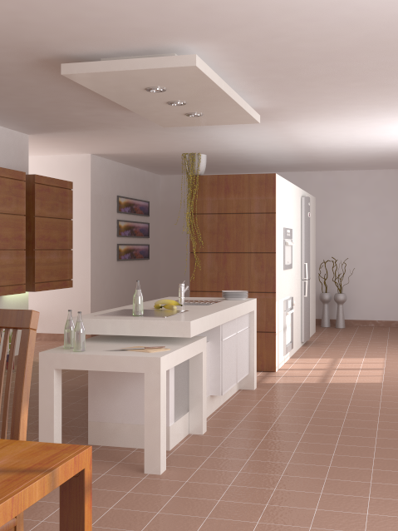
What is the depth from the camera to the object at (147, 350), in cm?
436.1
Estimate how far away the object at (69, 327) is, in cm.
441.6
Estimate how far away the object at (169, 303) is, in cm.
542.2
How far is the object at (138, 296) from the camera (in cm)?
484.6
